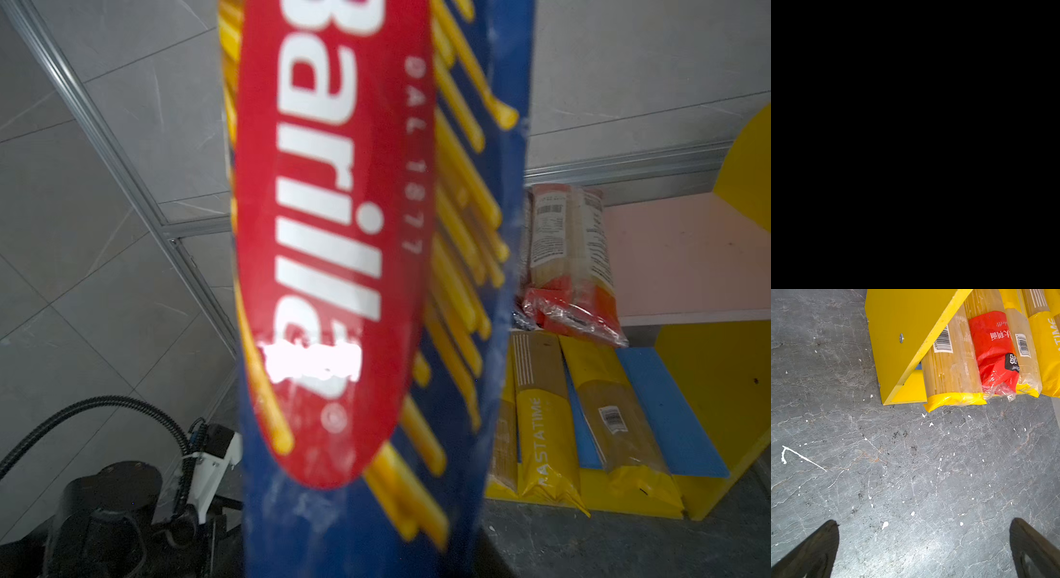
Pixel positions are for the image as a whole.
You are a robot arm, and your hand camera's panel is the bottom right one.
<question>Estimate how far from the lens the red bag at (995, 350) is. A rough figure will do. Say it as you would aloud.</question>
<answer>Twenty-three centimetres.</answer>
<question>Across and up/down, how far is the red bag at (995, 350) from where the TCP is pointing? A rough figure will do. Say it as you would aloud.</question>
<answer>Ten centimetres to the right / seven centimetres up.</answer>
